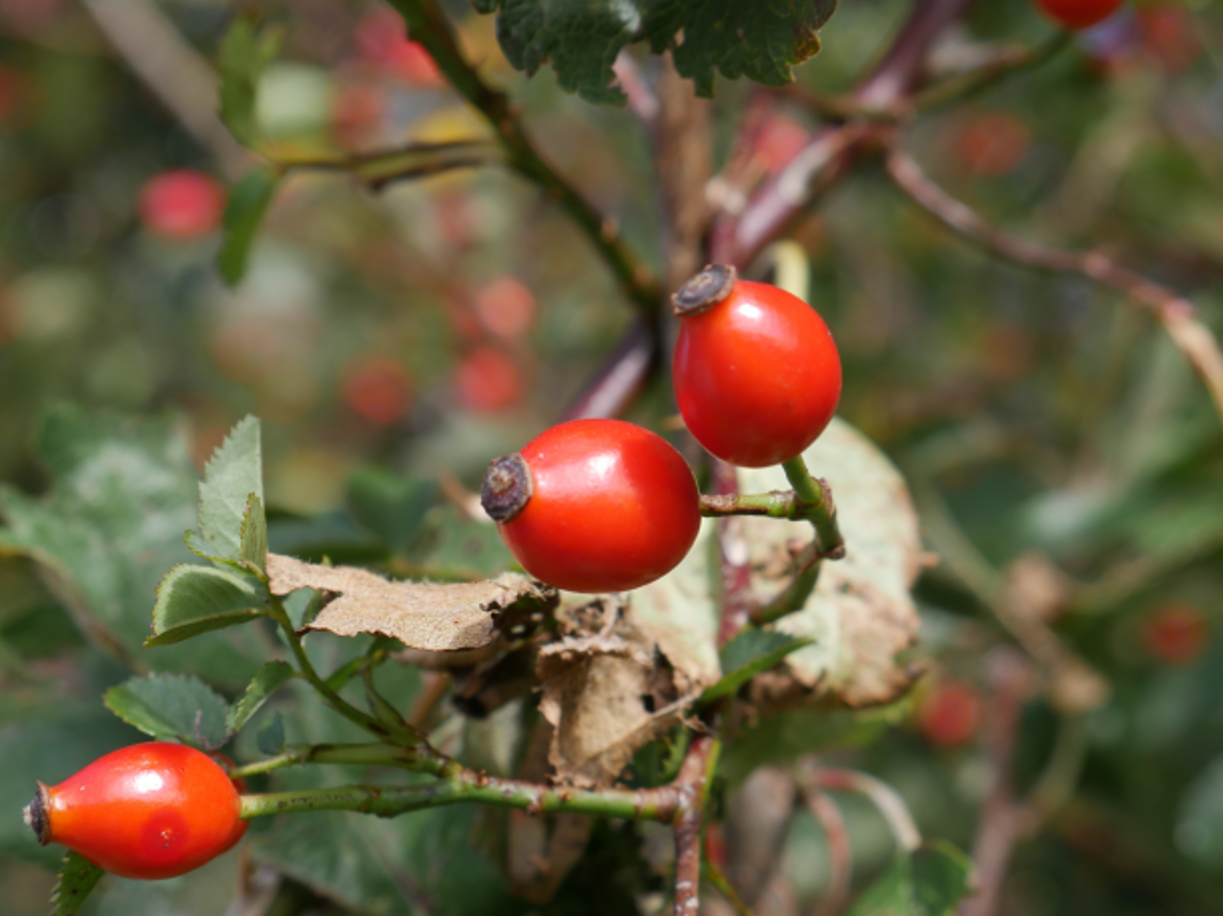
<question>Compared to 1.5 inches, is the out-of-focus leaf at (841, 596) wider?</question>
<answer>no</answer>
<question>Compared to 1 inch, is the ripe rose hip at (594, 506) wider?</question>
<answer>no</answer>
<question>Please tell me the depth of the dried brown leaf at (408, 604) as seen from the camera. (Unit: inches) Reply in plain English.</question>
<answer>Relative to the camera, the dried brown leaf at (408, 604) sits at a depth of 4.6 inches.</answer>
<question>Can you tell how far the out-of-focus leaf at (841, 596) is from the camera? (Unit: inches) Reply in plain English.</question>
<answer>From the lens, the out-of-focus leaf at (841, 596) is about 5.7 inches away.</answer>
